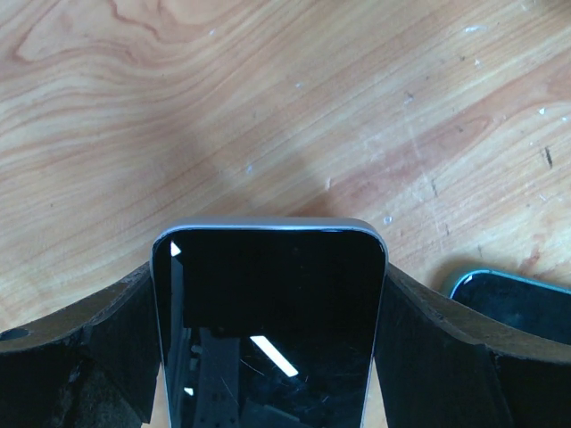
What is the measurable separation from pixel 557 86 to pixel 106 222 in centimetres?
17.7

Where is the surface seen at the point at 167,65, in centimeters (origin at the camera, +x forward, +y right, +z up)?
(14.0, -4.3, 5.4)

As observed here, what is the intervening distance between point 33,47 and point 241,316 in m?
0.12

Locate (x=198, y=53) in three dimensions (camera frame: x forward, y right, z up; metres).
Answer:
(0.140, -0.032, 0.058)

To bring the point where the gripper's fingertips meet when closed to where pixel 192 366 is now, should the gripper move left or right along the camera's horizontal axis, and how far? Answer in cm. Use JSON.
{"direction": "left", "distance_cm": 2.4}

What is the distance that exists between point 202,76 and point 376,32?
65mm

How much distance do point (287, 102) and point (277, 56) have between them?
17 millimetres

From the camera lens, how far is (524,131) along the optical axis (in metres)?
0.15

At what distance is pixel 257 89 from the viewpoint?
142 mm

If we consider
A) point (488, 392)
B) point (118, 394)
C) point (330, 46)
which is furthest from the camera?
point (330, 46)

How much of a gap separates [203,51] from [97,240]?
0.273ft

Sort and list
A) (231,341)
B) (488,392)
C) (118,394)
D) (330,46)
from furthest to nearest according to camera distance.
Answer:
1. (330,46)
2. (231,341)
3. (118,394)
4. (488,392)

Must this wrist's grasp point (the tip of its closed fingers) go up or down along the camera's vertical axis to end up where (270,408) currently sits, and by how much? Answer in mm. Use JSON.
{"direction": "down", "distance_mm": 45}

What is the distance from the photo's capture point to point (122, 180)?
14.6 cm

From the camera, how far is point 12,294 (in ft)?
0.50

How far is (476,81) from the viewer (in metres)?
0.14

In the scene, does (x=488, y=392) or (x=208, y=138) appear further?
(x=208, y=138)

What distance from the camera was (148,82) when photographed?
0.14 meters

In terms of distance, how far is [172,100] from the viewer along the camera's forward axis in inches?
5.59

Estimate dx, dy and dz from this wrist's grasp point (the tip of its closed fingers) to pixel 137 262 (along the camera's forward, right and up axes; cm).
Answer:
(0.2, -5.3, 0.0)

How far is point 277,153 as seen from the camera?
0.15 metres

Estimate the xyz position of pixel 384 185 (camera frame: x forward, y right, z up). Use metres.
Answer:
(0.148, 0.037, 0.011)

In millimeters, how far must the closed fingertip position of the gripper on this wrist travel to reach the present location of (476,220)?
81

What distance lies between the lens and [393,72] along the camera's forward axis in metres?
0.14

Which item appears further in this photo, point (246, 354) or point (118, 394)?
point (246, 354)

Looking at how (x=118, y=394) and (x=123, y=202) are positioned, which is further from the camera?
(x=123, y=202)

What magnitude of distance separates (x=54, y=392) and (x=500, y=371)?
2.94 inches
